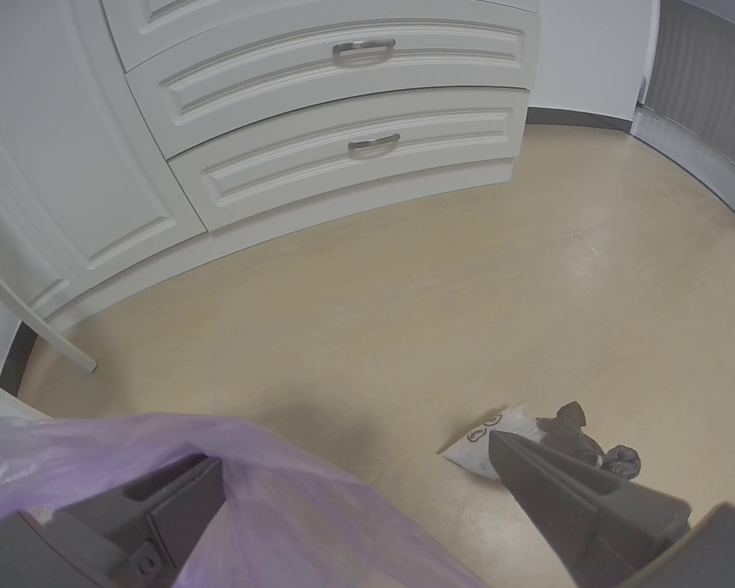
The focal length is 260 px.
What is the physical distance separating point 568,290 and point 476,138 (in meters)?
0.40

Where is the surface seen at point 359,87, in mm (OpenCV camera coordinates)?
(-13, -374, 395)

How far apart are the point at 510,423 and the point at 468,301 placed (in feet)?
0.71

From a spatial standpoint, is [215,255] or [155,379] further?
[215,255]

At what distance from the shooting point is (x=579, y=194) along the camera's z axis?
0.60 m

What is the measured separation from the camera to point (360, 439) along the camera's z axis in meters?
0.29

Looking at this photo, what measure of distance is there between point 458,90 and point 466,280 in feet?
1.30

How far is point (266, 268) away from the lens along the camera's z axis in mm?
534

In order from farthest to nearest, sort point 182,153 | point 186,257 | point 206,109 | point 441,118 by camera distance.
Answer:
point 186,257 → point 441,118 → point 182,153 → point 206,109

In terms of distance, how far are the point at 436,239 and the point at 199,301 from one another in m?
0.53

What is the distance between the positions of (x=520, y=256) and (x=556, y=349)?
8.09 inches

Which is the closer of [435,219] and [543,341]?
[543,341]

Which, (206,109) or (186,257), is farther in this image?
(186,257)

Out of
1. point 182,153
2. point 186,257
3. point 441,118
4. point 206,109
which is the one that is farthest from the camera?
point 186,257

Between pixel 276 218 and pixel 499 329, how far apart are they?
0.51 metres

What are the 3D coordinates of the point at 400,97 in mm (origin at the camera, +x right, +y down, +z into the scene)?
(63, -382, 428)

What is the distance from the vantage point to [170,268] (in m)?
0.55

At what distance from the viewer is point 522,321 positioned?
0.37 meters

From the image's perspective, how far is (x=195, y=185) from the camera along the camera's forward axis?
0.44 meters

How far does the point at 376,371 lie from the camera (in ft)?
1.16

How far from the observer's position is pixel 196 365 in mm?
395

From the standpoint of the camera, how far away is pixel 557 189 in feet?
2.04

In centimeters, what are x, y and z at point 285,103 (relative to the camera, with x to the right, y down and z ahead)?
(-14.3, -33.7, 38.2)
